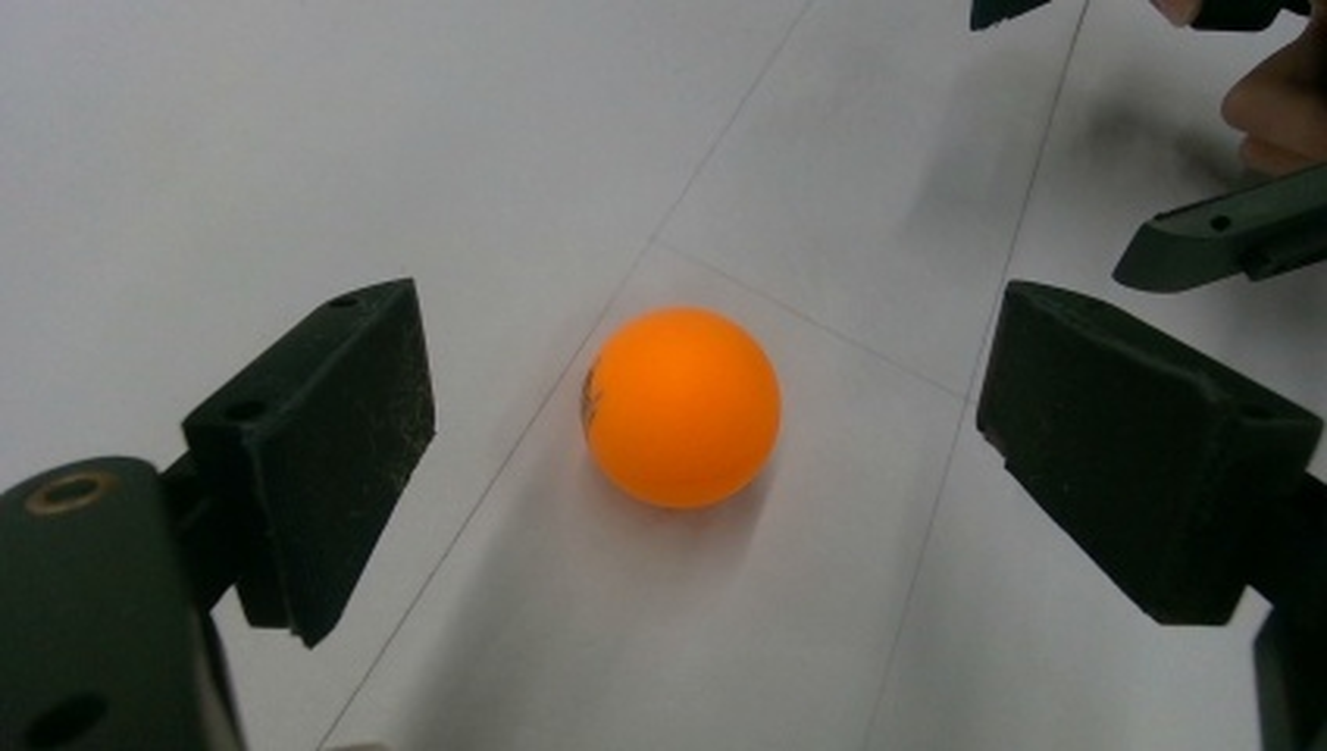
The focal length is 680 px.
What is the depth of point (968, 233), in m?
0.204
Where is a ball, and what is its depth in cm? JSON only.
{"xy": [680, 408], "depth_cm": 12.1}
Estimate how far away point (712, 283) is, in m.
0.180
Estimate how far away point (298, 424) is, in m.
0.068
